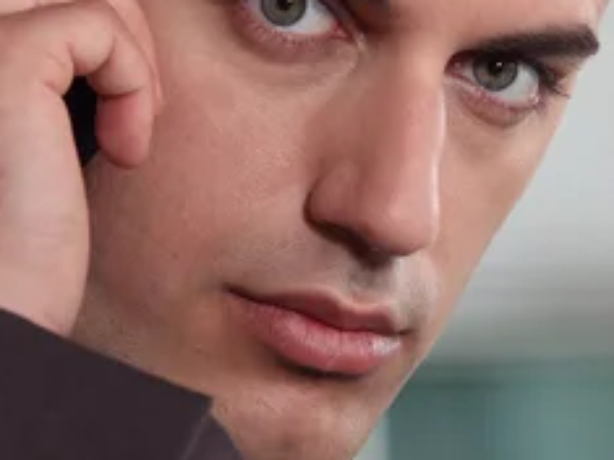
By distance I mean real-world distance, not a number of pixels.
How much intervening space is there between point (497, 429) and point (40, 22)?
4.19 m

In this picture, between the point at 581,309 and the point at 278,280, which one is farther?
the point at 581,309

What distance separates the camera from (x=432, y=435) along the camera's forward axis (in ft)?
16.8

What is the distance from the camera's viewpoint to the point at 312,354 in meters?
1.09

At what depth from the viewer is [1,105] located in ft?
3.37

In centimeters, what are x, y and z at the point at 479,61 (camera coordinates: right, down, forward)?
(8, -7, 115)

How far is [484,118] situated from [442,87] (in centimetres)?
4

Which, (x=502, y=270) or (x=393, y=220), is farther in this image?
(x=502, y=270)

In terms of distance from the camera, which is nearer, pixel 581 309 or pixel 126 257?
pixel 126 257

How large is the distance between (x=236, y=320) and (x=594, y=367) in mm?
4165

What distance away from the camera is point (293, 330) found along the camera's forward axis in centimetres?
109

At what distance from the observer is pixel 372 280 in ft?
3.59

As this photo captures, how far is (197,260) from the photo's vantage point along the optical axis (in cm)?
110

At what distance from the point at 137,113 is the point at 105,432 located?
0.16 meters

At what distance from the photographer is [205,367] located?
1100 millimetres

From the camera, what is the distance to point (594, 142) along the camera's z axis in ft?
16.5

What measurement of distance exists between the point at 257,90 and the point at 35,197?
127mm

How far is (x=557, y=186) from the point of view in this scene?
16.5ft

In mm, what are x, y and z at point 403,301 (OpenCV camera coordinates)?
(41, 30, 1112)

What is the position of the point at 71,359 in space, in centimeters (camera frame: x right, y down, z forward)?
(-9, 5, 98)

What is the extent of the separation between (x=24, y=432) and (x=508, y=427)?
4257mm
